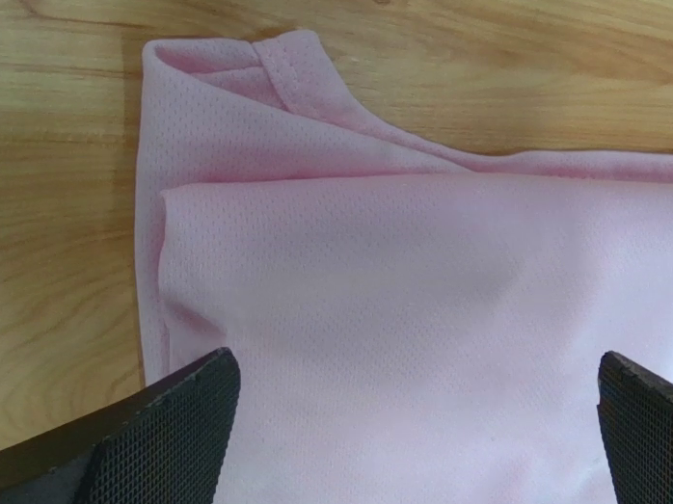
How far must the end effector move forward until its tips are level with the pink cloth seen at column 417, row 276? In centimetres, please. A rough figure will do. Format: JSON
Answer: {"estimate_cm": 3}
